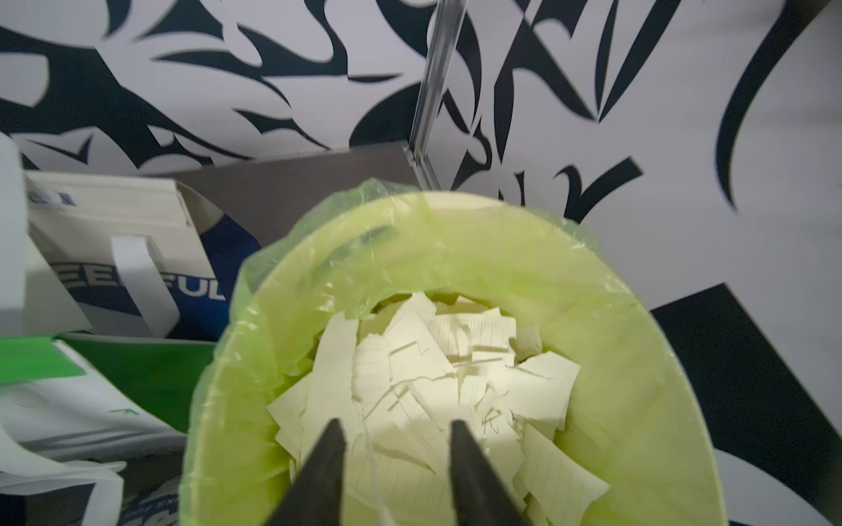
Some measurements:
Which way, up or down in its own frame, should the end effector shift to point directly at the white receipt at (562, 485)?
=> down
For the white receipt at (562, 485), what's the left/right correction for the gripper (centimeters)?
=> 11 cm right
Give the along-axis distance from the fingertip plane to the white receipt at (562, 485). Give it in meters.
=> 0.06 m
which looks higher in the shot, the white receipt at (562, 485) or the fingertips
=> the fingertips
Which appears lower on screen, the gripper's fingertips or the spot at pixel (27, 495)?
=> the spot at pixel (27, 495)
